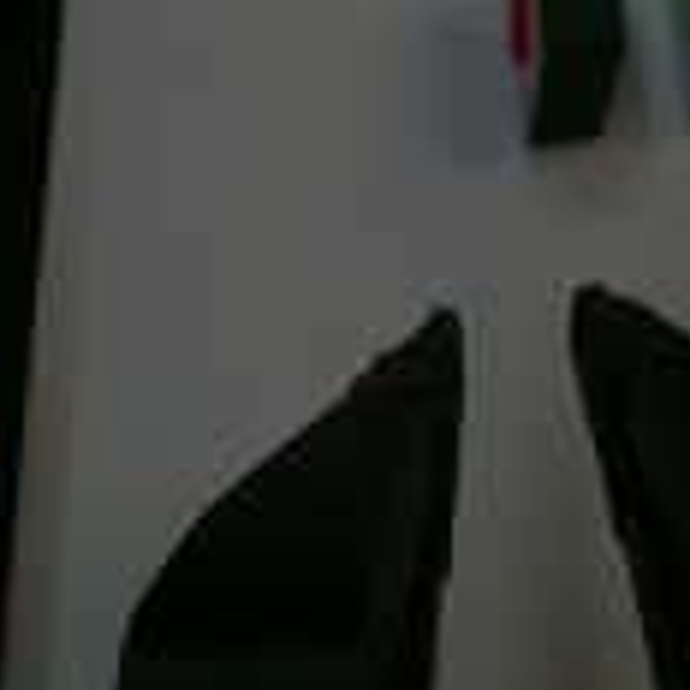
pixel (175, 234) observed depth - 23 centimeters
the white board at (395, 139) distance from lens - 23 centimeters
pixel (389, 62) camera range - 24 centimeters
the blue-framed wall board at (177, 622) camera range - no blue-framed wall board in view
